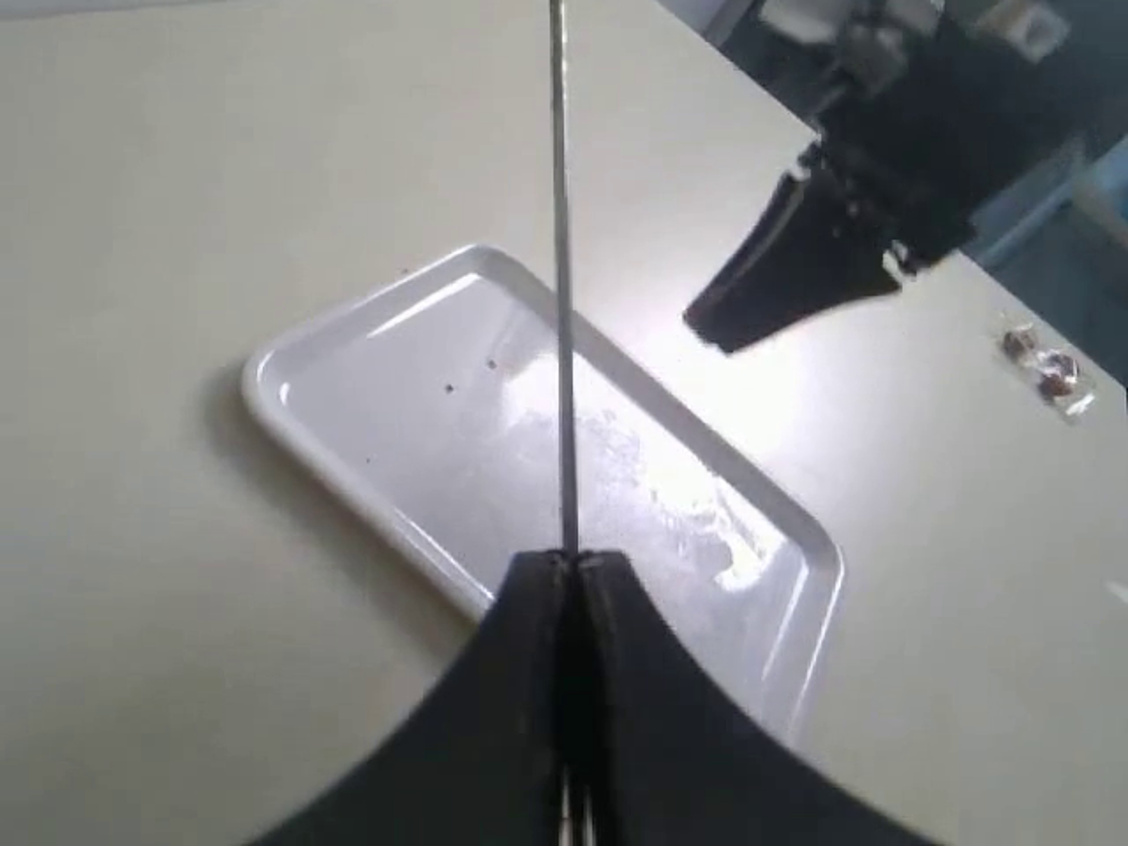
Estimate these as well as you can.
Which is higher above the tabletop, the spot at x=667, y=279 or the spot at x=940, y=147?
the spot at x=940, y=147
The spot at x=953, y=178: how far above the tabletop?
194 millimetres
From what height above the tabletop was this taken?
259 millimetres
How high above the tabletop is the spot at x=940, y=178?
192 millimetres
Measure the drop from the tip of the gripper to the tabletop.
168 millimetres
